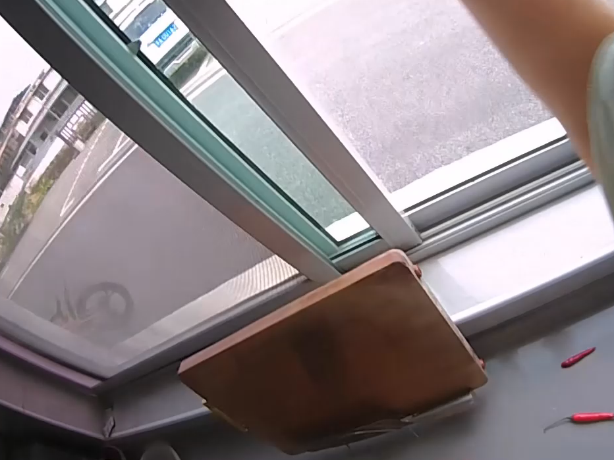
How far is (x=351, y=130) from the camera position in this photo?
2.59 meters

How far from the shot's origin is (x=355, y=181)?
1.705 ft

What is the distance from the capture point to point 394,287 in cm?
45.0

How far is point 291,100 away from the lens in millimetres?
429

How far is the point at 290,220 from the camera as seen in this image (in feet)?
1.92

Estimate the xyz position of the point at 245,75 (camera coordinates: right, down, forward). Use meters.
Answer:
(-0.071, -0.160, 0.405)

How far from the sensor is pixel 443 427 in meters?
0.58

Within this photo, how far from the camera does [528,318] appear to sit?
58.7 centimetres

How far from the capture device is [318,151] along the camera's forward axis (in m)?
0.48

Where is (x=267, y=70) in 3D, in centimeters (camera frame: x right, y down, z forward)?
(-4.7, -16.2, 39.8)

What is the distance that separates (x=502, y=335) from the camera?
0.63m
